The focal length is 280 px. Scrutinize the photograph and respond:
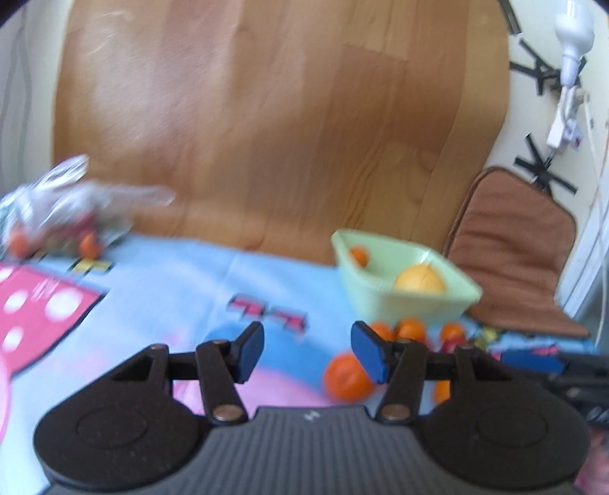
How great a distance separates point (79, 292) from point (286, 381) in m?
0.22

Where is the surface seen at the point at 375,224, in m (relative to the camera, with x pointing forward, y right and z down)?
(0.434, 0.099, -0.059)

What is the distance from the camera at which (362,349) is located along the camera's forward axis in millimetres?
123

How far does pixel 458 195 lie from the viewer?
40.9 centimetres

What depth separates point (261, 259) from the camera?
0.37 meters

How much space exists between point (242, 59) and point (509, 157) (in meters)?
0.45

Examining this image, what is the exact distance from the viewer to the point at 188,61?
294 mm

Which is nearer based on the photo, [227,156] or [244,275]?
[244,275]

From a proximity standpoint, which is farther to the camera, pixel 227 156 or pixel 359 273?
pixel 227 156

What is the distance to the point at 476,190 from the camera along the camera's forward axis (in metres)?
0.40

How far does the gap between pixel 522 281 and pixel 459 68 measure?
1.386 ft

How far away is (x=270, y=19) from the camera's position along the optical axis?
0.27 metres

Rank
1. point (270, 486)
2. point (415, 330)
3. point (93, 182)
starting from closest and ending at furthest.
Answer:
point (270, 486) < point (415, 330) < point (93, 182)

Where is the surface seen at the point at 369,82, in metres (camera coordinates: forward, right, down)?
(0.313, 0.075, -0.234)

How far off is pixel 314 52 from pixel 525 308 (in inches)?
20.80

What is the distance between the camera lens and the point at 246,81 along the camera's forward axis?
1.033 feet

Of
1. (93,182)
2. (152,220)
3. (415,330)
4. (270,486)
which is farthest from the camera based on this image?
(152,220)

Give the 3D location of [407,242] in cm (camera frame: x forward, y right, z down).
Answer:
(45.0, 15.7, -3.2)

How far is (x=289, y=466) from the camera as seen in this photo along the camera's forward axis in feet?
0.14

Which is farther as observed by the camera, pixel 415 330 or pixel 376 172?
pixel 376 172

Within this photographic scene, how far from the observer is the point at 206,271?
311mm

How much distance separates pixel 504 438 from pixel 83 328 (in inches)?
10.80

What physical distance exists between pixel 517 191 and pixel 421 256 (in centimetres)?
22.3
